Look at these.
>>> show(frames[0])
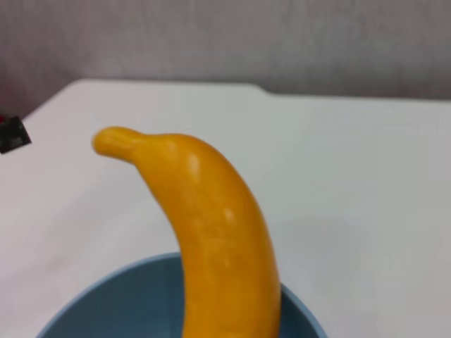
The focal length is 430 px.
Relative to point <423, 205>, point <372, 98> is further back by 17.0 centimetres.
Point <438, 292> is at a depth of 32.0 centimetres.
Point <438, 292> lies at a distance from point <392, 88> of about 28.9 centimetres.
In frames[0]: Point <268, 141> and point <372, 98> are 15.3 centimetres apart.
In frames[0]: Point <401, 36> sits 48.2 centimetres from the camera.
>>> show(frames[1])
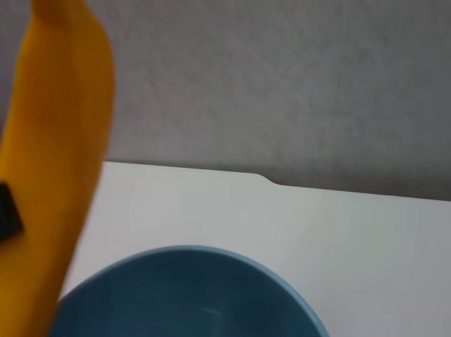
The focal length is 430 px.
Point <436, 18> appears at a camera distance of 44.0 centimetres.
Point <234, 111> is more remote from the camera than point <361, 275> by 19.5 centimetres.
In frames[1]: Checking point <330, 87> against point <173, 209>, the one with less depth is point <330, 87>.
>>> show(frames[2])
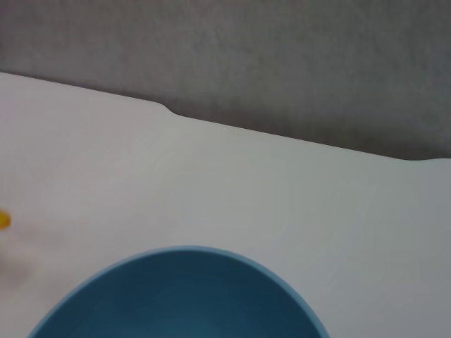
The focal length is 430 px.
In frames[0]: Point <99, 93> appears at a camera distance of 73.7 centimetres.
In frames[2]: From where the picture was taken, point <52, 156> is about 53.2 centimetres away.
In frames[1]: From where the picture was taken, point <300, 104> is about 57.2 centimetres away.
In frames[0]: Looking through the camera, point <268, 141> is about 51.5 centimetres away.
